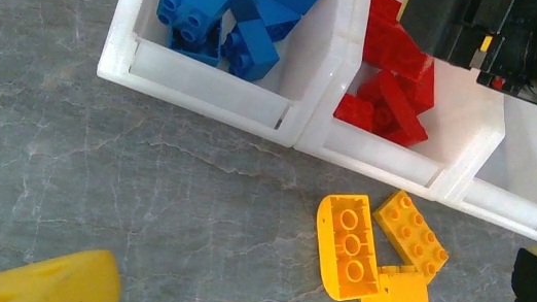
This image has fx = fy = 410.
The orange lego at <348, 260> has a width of 37 mm.
